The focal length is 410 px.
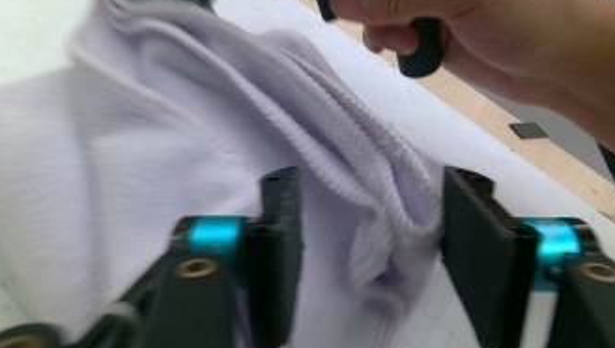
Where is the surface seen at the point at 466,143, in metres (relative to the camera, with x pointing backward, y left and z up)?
(-0.316, -0.126, 0.024)

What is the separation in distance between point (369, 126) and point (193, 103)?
66 millimetres

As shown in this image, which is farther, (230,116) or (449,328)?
(449,328)

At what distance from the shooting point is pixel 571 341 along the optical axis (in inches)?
2.49

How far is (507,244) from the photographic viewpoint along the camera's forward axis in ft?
0.23

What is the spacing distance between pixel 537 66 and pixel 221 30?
139 mm

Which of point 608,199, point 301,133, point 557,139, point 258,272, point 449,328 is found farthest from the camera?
point 557,139

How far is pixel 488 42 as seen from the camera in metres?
0.17

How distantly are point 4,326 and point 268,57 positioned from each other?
12.7cm

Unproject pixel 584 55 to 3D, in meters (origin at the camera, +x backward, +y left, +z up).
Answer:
(-0.171, -0.122, 0.052)

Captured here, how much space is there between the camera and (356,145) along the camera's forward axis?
123 mm

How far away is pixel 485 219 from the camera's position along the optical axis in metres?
0.08

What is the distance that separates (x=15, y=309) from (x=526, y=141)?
1.294ft

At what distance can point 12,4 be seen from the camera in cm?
26.3

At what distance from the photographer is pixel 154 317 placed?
0.06 meters

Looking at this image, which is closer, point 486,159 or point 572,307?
point 572,307

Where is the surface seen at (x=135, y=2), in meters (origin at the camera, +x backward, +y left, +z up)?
(-0.146, 0.060, 0.060)

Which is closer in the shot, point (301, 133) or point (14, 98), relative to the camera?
point (301, 133)

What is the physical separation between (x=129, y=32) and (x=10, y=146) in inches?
2.29

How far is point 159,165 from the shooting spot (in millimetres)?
139

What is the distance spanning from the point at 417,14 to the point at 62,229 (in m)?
0.16

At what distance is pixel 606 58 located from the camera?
171 millimetres

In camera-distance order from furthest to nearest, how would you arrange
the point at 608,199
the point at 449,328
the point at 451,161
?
the point at 608,199 > the point at 451,161 > the point at 449,328
